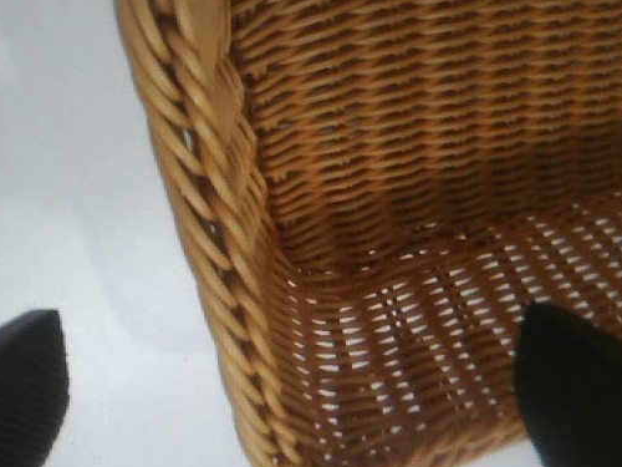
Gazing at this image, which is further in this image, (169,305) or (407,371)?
(169,305)

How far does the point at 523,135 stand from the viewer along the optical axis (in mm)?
259

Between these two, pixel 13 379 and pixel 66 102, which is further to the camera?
pixel 66 102

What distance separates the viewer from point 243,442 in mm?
184

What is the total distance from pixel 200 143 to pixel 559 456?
91mm

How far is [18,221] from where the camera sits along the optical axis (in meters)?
0.231

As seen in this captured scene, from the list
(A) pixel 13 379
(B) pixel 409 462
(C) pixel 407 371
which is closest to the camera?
(A) pixel 13 379

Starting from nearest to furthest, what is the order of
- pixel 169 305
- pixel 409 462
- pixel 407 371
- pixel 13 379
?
pixel 13 379 < pixel 409 462 < pixel 407 371 < pixel 169 305

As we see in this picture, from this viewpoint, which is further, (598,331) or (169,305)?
(169,305)

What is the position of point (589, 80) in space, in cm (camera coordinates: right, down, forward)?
(11.0, -6.1, 25.7)

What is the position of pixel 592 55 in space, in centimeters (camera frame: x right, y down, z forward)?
(10.9, -6.9, 25.1)

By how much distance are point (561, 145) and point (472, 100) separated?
50 mm

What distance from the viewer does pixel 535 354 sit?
118 millimetres

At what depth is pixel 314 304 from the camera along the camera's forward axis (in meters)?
0.251

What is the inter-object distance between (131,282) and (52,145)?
2.47 inches

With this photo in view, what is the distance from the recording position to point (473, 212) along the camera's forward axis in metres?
0.268

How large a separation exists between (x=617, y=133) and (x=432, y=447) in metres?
0.157

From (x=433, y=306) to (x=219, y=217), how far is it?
0.130 meters

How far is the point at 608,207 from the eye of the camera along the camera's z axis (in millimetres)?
281

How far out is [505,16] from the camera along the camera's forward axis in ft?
0.767

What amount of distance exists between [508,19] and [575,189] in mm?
85

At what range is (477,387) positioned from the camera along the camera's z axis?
0.733ft

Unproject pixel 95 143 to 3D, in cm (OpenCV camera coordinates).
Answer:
(-7.7, -3.2, 22.6)
